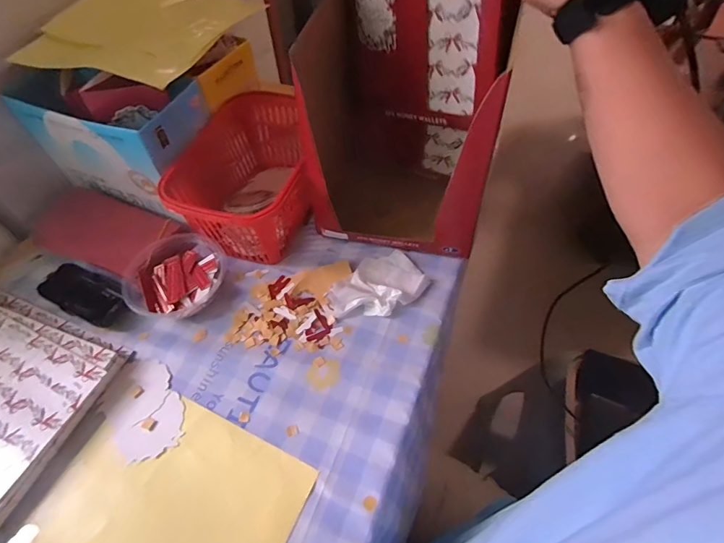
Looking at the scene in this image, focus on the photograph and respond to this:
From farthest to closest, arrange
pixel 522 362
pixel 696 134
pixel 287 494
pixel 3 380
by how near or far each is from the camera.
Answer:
pixel 522 362
pixel 3 380
pixel 287 494
pixel 696 134

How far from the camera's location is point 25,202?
532mm

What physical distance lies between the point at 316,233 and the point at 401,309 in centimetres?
15.8

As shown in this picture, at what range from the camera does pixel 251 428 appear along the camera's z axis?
39.5 centimetres

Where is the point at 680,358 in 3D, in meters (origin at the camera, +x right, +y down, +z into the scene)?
(0.209, 0.058, 0.271)

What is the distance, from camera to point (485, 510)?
0.507 metres

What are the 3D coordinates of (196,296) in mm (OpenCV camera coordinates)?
(-190, 29, 455)

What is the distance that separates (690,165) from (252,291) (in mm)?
430

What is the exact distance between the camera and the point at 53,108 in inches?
17.46

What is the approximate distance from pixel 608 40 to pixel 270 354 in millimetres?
408

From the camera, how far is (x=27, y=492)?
353 millimetres

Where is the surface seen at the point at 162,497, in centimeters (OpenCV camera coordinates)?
(-18.3, 20.7, 36.5)

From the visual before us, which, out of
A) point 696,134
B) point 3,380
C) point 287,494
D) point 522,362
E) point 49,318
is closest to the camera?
point 696,134

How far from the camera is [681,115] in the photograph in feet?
0.975

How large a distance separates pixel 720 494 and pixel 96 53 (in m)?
0.674

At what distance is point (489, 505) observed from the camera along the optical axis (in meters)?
0.523

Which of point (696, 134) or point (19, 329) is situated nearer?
point (696, 134)

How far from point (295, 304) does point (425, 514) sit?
11.59 inches

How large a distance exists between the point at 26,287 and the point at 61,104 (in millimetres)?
232

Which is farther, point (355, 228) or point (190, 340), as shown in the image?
point (355, 228)

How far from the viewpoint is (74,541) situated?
13.67 inches

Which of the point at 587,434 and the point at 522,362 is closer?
the point at 587,434

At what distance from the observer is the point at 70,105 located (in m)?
0.438
